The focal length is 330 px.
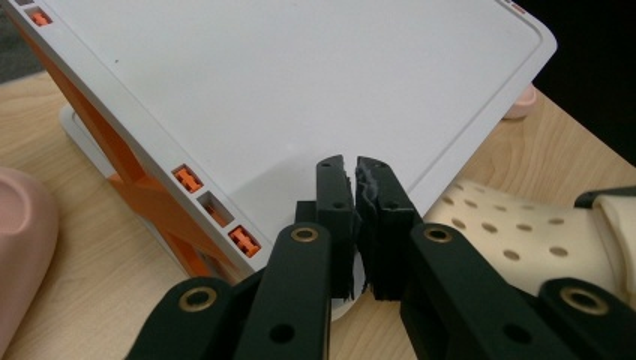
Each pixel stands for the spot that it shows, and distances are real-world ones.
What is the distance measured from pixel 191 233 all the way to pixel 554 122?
52.2 cm

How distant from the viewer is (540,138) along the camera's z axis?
437 millimetres

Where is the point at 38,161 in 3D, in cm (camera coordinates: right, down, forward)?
(-22.3, -1.5, 25.7)

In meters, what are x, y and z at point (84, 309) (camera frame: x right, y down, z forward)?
(-0.158, 0.088, 0.218)

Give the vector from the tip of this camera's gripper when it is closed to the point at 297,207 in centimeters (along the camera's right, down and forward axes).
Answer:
(-1.5, 0.0, -2.5)

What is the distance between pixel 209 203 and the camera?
0.10 meters

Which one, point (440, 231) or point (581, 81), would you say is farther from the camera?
point (581, 81)

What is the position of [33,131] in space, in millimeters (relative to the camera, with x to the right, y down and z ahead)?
(-236, -41, 268)

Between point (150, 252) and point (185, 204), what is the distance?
0.573 ft

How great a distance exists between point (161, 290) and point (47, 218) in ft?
0.29

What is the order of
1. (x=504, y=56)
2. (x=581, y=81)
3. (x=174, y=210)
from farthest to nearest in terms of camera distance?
(x=581, y=81)
(x=504, y=56)
(x=174, y=210)

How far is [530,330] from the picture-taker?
4.8cm

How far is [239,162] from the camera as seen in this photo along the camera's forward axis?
0.11m

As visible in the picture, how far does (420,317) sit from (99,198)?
268 mm

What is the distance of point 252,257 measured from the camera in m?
0.09

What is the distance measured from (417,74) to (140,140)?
0.404 feet

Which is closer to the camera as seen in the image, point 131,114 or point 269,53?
point 131,114

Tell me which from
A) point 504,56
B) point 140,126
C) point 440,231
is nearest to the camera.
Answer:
point 440,231

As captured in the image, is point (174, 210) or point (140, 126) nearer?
point (140, 126)

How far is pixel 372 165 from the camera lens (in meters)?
0.09

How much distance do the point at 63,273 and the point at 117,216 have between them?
5.0cm

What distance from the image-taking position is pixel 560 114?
1.562 ft

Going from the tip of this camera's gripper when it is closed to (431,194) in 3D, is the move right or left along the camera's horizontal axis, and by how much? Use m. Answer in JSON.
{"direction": "right", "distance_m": 0.033}

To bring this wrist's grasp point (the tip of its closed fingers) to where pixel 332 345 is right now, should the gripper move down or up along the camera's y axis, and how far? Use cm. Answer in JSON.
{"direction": "down", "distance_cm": 11.9}

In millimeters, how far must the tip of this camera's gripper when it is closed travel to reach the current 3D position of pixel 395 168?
26

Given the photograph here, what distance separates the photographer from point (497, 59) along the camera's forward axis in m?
0.18

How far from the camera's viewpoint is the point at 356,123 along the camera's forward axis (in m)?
0.13
